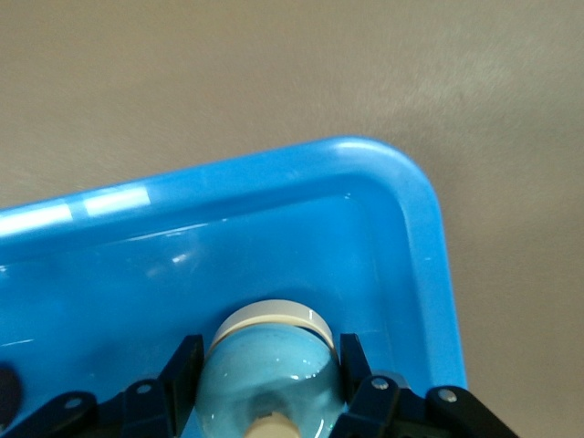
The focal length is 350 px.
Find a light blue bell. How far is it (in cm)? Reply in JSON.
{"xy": [269, 369], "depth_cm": 12.5}
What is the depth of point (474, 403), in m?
0.10
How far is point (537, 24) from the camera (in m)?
0.15
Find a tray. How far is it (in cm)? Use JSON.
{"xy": [228, 173], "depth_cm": 12.7}
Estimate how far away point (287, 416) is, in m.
0.12
